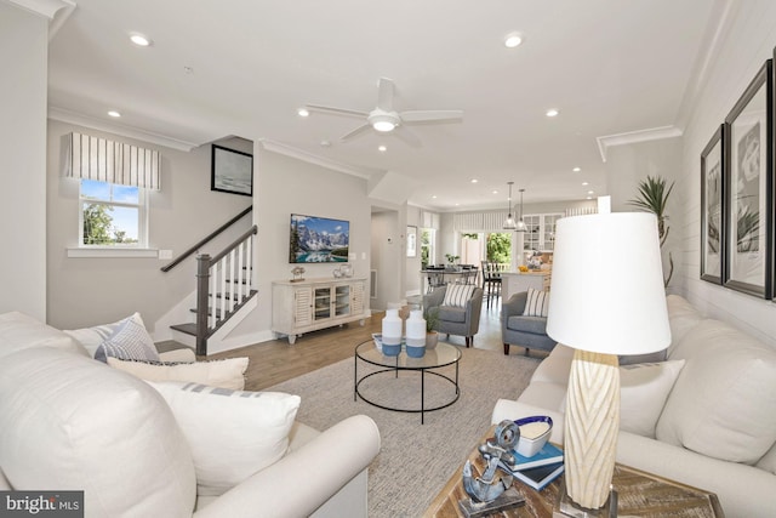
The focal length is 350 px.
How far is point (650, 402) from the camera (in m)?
1.379
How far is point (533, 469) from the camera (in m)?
1.088
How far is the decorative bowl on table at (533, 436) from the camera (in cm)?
118.3
